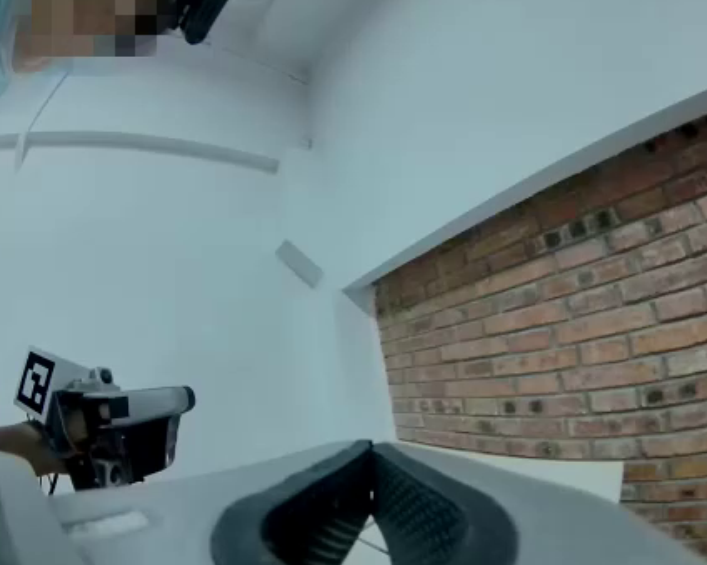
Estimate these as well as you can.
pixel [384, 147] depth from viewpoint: 89.8 cm
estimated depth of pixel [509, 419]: 57.5 cm
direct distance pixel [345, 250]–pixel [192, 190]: 77.2 cm
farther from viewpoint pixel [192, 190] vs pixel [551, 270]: pixel [192, 190]
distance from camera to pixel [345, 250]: 104.7 cm
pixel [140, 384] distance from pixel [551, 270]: 130.9 cm
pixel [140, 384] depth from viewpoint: 68.6 cm
